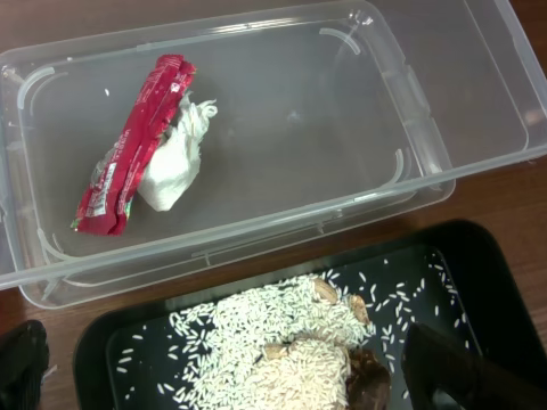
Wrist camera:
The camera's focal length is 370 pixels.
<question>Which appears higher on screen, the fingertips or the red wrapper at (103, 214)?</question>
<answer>the red wrapper at (103, 214)</answer>
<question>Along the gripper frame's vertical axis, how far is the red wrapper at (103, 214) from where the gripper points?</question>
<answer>2.2 centimeters down</answer>
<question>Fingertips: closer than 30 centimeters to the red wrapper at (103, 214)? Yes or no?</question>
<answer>yes</answer>
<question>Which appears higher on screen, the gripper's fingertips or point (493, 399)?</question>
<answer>the gripper's fingertips</answer>
